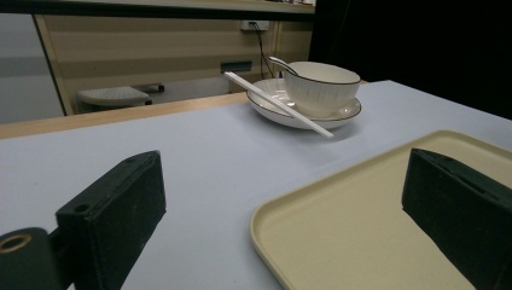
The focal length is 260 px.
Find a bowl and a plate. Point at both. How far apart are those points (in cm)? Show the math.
Bowl: at (323, 88), depth ≈ 35.1 cm
Plate: at (271, 86), depth ≈ 46.7 cm
Gap in the image plane ≈ 6.9 cm
Depth gap = 46.7 - 35.1 = 11.6 cm
Distance = sqrt(gap in the image plane^2 + depth gap^2) = sqrt(6.9^2 + 11.6^2) = 13.5 cm
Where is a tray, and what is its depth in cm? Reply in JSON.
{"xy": [338, 239], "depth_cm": 20.9}
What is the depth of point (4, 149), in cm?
28.2
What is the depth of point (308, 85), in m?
0.354
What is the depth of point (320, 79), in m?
0.433
